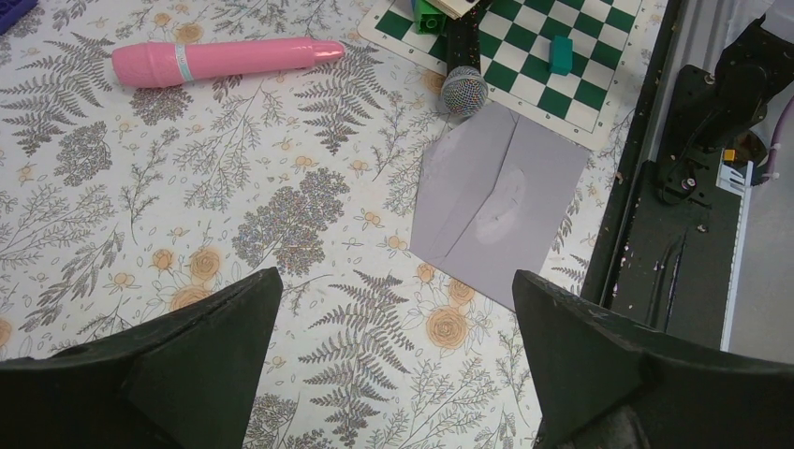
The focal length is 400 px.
Relative to the gripper, how far over to the left or right is the toy microphone at x=153, y=65? Measure in mm. Answer in a sentence. -> My estimate is 247 mm left.
How far left or right should I steer the arm to line up with the envelope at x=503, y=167? Measure in mm. Tell me briefly. -> Around 119 mm right.
Approach-axis distance from fingertips to the toy microphone at x=153, y=65, please. Measure in mm. Tell me briefly. -> 305 mm from the fingertips.
